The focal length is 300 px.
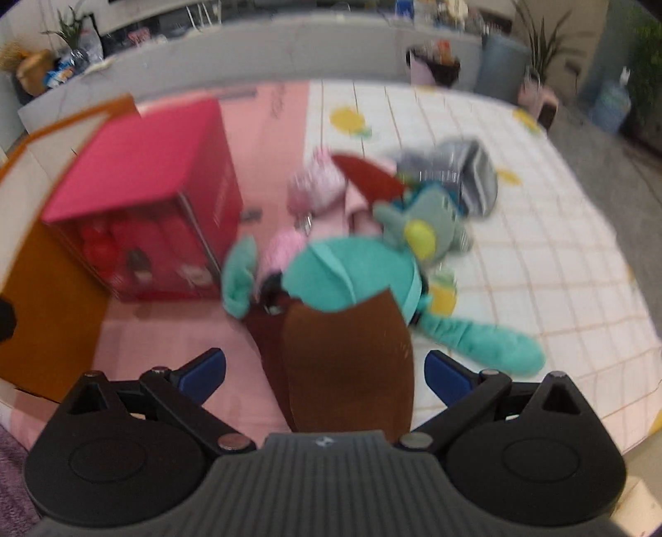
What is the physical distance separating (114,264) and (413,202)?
243 mm

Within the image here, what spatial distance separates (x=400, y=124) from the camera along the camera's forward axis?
36.9 cm

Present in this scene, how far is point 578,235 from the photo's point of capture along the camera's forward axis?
0.894 ft

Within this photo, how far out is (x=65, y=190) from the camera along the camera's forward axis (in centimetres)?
15.2

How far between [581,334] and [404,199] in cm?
21.4

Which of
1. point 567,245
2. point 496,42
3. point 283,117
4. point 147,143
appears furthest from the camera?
point 496,42

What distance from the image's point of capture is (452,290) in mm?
242

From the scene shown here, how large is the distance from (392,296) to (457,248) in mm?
107

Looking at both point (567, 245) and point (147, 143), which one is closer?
point (147, 143)

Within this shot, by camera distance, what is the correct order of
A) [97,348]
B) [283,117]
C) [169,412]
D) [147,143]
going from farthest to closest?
[283,117] > [97,348] > [147,143] > [169,412]

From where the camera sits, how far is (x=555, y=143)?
43.63 inches

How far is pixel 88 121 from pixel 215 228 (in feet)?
0.806

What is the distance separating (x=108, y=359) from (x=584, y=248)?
1.628 ft

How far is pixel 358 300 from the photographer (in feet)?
0.667

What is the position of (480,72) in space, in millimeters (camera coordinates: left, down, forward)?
(-805, -1075, 1194)

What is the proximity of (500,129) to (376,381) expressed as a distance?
43.2cm

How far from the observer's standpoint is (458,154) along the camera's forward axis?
0.286 m

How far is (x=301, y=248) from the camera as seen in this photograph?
25.1cm

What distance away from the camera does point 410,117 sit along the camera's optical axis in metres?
0.380

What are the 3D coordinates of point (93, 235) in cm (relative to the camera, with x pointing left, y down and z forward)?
(16.7, -3.2, 17.6)

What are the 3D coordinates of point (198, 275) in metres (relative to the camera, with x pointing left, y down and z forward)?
(0.093, -0.003, 0.216)

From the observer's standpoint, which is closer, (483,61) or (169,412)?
(169,412)
